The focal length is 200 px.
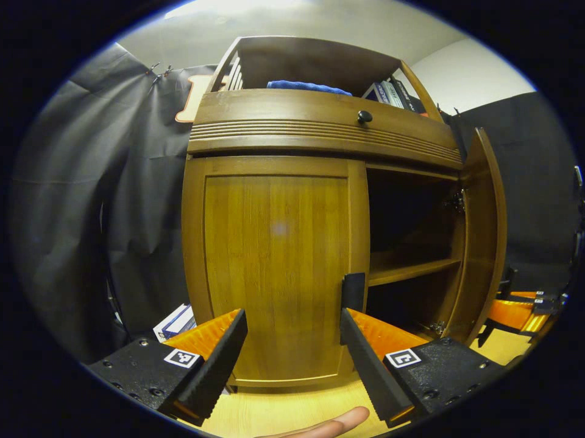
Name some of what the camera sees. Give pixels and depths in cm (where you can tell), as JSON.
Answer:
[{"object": "shoe cabinet", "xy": [320, 127], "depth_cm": 26.6}, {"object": "shelf", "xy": [411, 270], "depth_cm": 30.8}, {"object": "wooden counter", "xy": [284, 410]}]

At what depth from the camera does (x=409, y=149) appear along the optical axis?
28.2cm

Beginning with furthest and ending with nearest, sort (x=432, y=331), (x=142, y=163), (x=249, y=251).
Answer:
(x=142, y=163), (x=432, y=331), (x=249, y=251)

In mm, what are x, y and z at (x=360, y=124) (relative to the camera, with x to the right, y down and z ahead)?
(112, -179, 275)

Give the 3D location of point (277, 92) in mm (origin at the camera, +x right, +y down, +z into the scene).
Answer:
(-26, -247, 268)

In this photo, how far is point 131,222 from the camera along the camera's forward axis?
46.3 centimetres

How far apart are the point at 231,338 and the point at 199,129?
301 millimetres

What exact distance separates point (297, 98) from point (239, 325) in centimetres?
35.7

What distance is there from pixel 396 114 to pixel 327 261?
0.338m

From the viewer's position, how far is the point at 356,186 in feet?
0.895

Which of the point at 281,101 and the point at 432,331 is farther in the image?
the point at 432,331

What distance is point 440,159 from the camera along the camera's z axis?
0.289 meters

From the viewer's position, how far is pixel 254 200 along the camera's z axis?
0.255 meters

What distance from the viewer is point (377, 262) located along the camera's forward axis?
0.412 metres

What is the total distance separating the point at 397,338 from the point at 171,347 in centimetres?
13.2

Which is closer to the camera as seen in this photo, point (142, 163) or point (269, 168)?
point (269, 168)

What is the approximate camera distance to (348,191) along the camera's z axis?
0.894 ft

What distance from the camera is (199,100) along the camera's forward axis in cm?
57.7
